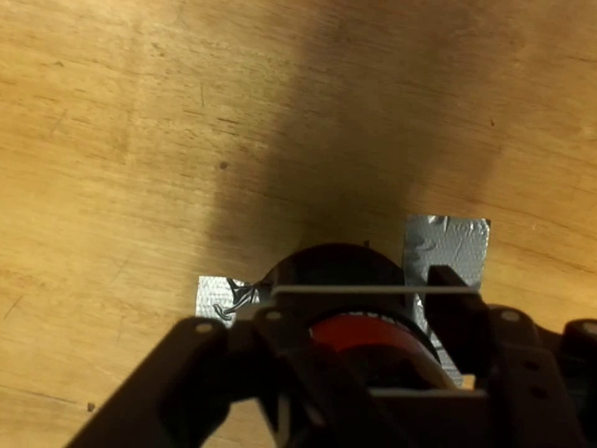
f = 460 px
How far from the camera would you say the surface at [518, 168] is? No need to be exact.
Around 261mm
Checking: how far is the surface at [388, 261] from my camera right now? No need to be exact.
Around 264mm
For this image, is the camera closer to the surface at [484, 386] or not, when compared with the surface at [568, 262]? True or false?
True
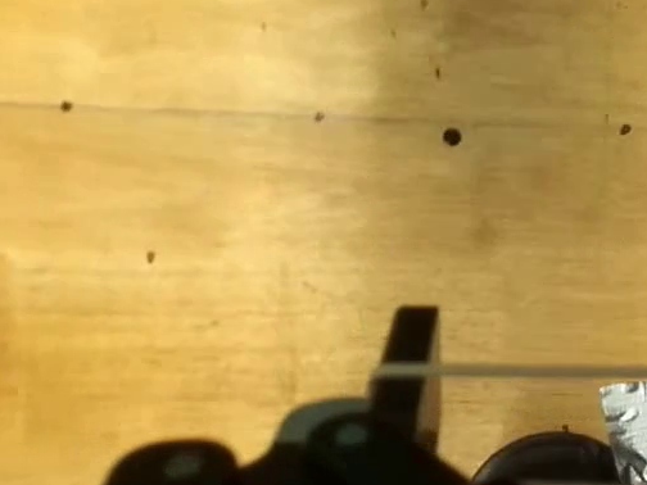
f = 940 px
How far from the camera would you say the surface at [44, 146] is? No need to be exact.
Around 515mm
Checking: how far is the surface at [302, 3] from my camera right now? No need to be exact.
Around 486mm
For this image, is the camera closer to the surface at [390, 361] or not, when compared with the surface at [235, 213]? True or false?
True
